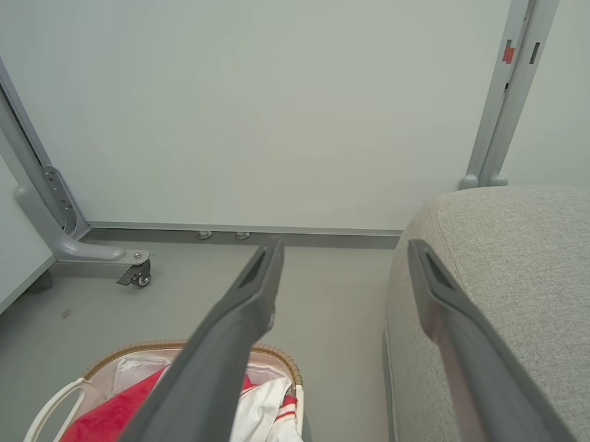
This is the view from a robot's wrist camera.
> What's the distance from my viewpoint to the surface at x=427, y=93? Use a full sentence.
In camera coordinates, the surface at x=427, y=93 has a depth of 0.57 meters.
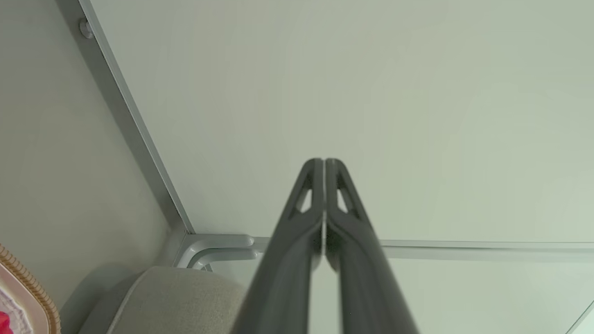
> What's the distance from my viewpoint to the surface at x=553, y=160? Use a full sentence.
In camera coordinates, the surface at x=553, y=160 has a depth of 0.62 meters.
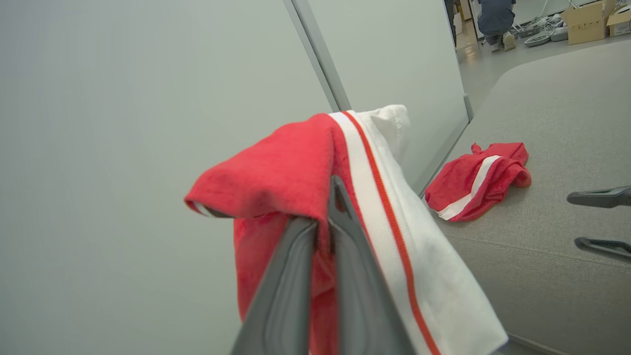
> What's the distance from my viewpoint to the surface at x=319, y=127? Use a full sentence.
In camera coordinates, the surface at x=319, y=127 has a depth of 0.13 meters.
